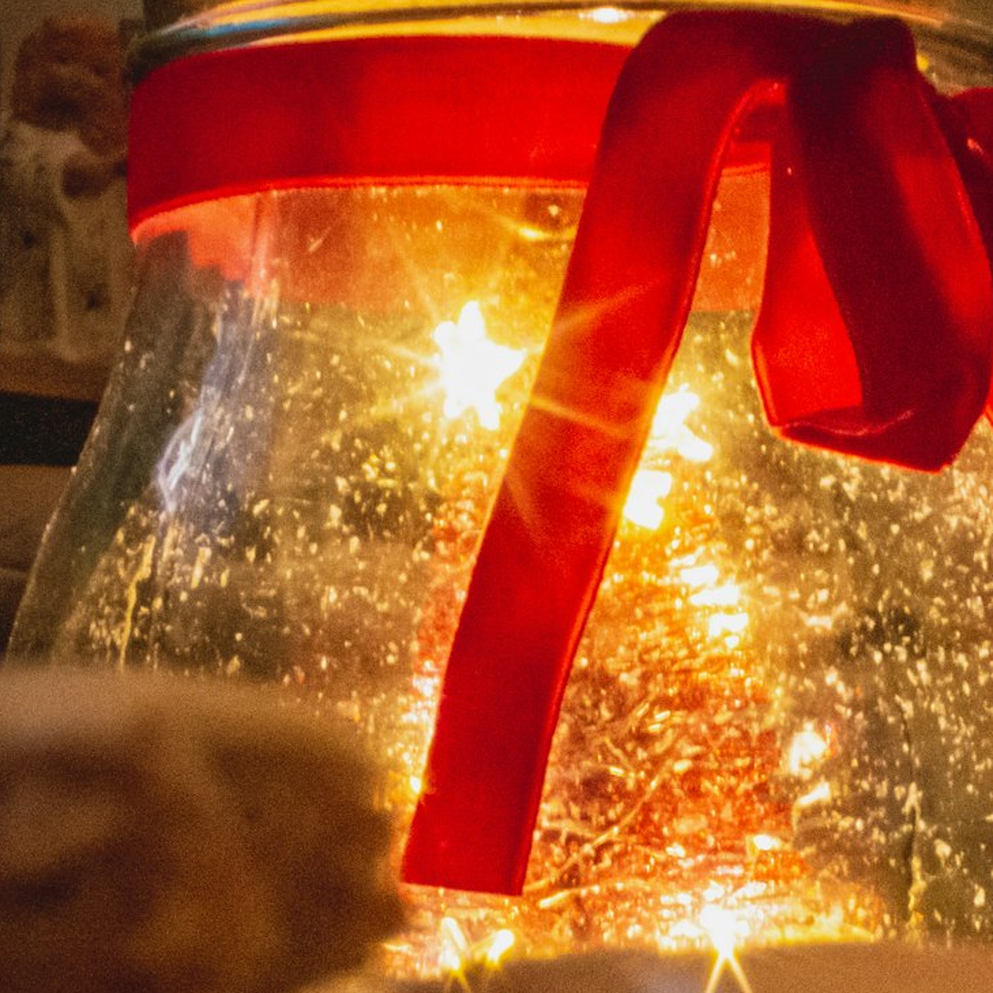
Prompt: Say the depth of the spot at pixel (x=846, y=909).
[A] 0.61 meters
[B] 1.49 meters
[C] 0.96 meters
[D] 0.40 meters
Response: D

Prompt: Say the depth of the clear glass jar.
[A] 0.72 meters
[B] 0.40 meters
Response: B

Prompt: Say the depth of the ribbon tail located at (x=586, y=436).
[A] 0.37 meters
[B] 0.19 meters
Response: A

Prompt: Say the depth of the red ribbon located at (x=827, y=363).
[A] 0.39 meters
[B] 0.66 meters
Response: A

Prompt: Say the depth of the spot at pixel (x=134, y=975).
[A] 0.14 meters
[B] 0.26 meters
Response: B

Prompt: Say the depth of the spot at pixel (x=343, y=491).
[A] 1.29 meters
[B] 0.41 meters
[C] 0.72 meters
Response: B

